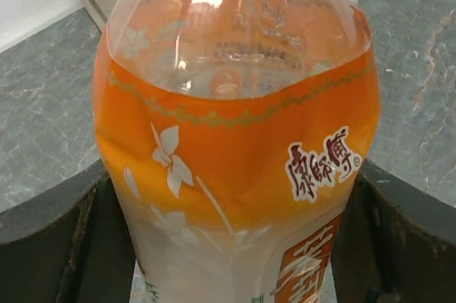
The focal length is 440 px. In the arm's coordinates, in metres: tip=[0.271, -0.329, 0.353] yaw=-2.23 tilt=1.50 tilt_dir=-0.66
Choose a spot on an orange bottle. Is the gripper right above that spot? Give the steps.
Orange bottle: at (234, 145)
Spot straight below the gripper: (235, 145)
Error right in the picture ≈ 0.004 m
Error up in the picture ≈ -0.033 m
Picture right, in the arm's axes = (cos(yaw), sin(yaw)) = (cos(-2.23), sin(-2.23)) = (-0.612, -0.790)
Picture up, in the arm's axes = (-sin(yaw), cos(yaw)) = (0.790, -0.612)
Move = error right × picture right + error up × picture up = 0.004 × (-0.612, -0.790) + (-0.033) × (0.790, -0.612) = (-0.029, 0.017) m
Target = tip + move = (0.271, -0.329) + (-0.029, 0.017) = (0.242, -0.312) m
Distance to move = √((-0.029)² + 0.017²) = 0.034 m
Lined up (within 0.02 m)? 0.034 ≥ 0.02, so no
